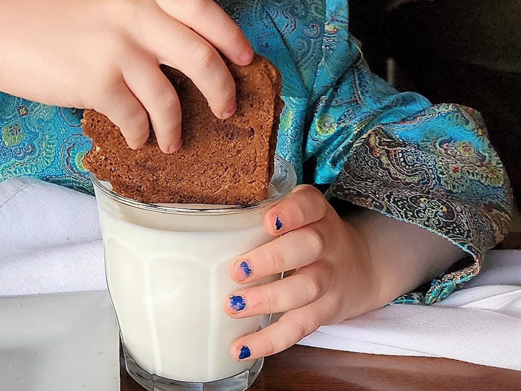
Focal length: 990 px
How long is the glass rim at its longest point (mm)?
81

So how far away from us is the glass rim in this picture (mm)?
397

